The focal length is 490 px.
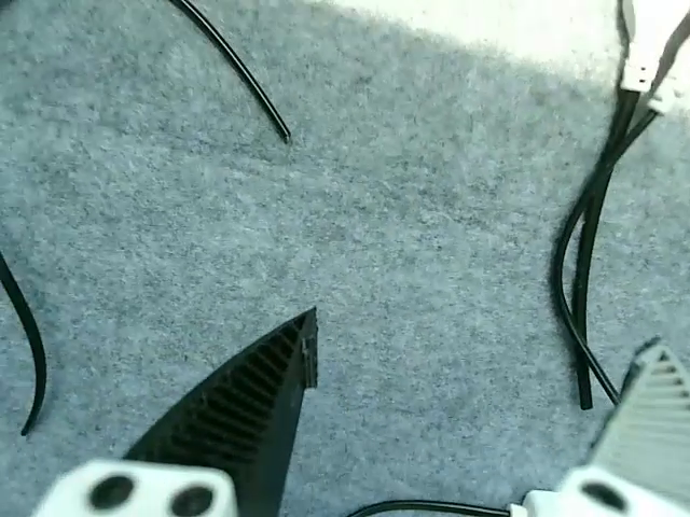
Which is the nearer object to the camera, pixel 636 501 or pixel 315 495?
pixel 636 501

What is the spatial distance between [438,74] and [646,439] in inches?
5.20

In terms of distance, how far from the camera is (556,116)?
0.578 ft

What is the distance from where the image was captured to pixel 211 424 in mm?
90

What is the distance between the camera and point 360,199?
187 mm

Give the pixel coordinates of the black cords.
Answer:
(582, 271)

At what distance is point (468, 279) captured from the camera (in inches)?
7.73

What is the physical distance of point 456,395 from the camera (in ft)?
0.702

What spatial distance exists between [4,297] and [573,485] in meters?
0.219

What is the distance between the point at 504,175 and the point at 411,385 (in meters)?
0.097

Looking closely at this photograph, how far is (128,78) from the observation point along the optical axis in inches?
6.89

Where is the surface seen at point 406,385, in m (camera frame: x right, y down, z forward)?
(0.027, 0.055, 0.213)

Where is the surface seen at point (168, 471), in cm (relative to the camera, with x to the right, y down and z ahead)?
(-2.7, 3.3, 7.5)

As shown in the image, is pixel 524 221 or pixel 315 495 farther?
pixel 315 495

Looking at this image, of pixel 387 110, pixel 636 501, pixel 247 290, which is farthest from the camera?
pixel 247 290

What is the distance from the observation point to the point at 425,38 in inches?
6.65

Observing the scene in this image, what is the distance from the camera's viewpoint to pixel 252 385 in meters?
0.101

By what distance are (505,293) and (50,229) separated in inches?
7.22
